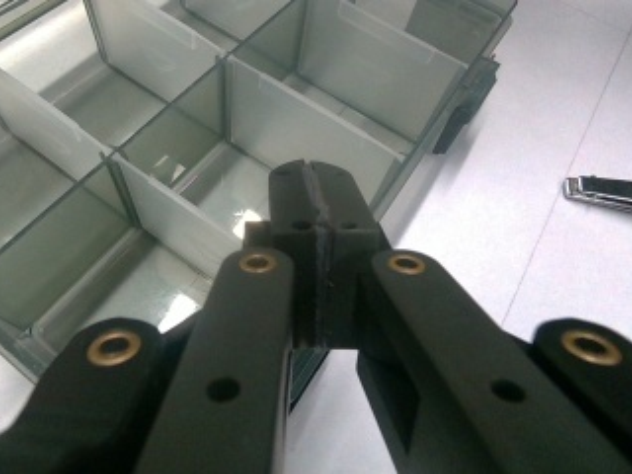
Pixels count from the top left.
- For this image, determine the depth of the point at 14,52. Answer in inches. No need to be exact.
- 7 in
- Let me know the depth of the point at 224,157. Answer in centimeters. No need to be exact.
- 16 cm
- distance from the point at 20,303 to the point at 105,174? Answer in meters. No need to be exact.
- 0.04 m
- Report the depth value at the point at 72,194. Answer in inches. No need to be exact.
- 4 in
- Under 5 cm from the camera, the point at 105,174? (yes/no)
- No
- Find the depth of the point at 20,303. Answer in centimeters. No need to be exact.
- 11 cm
